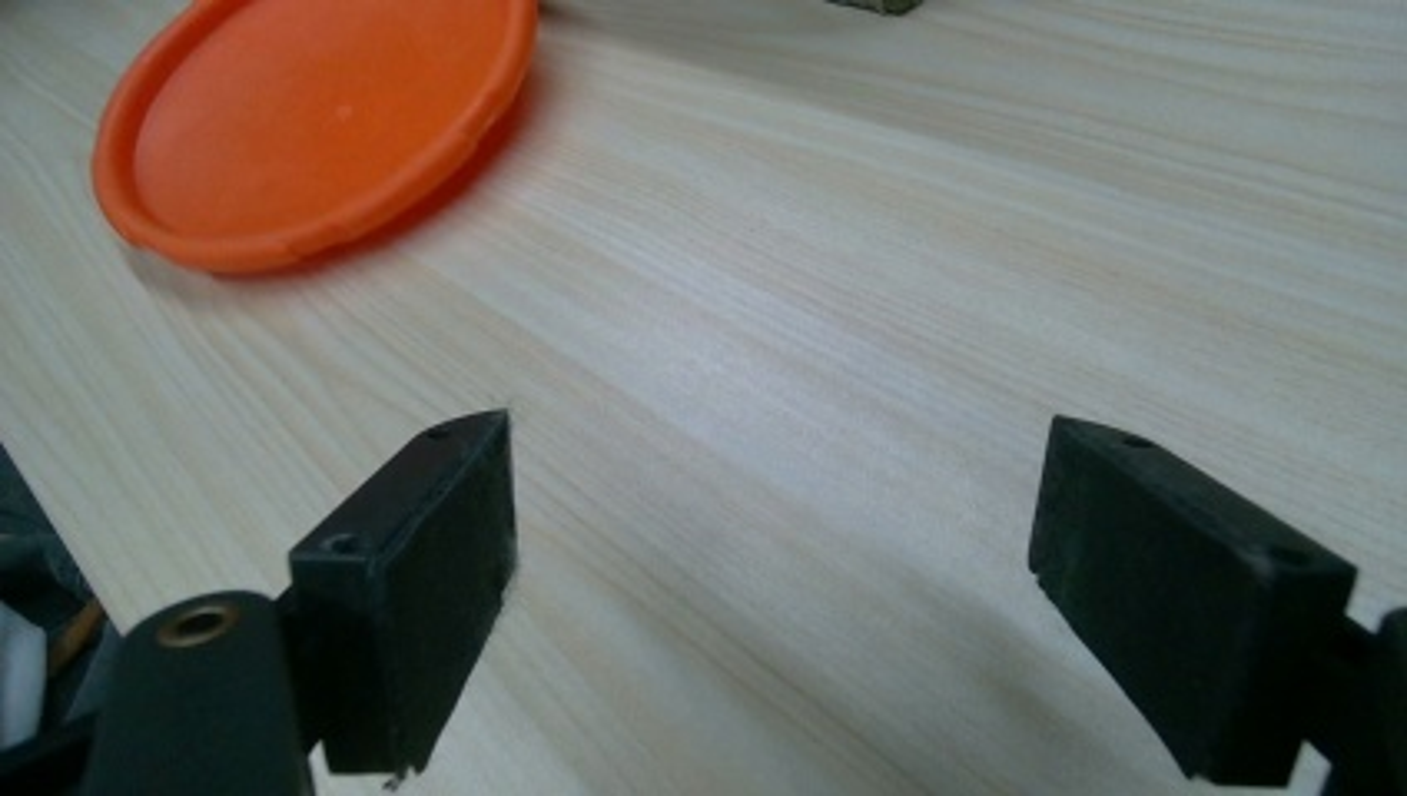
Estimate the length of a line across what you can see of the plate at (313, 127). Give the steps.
Physical size ≈ 13.2 cm
Edges: (97, 137), (506, 137)
Size in pixels = 506 − 97 = 409 px
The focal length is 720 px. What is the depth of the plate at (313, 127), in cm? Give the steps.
Depth = focal length × physical size / size in pixels = 720 × 13.2 / 409 = 23.2 cm
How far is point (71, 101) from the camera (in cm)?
30.2
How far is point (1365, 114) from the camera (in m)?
0.156
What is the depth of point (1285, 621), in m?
0.062
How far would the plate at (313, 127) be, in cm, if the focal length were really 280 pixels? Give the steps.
Depth = focal length × physical size / size in pixels = 280 × 13.2 / 409 = 9.0 cm
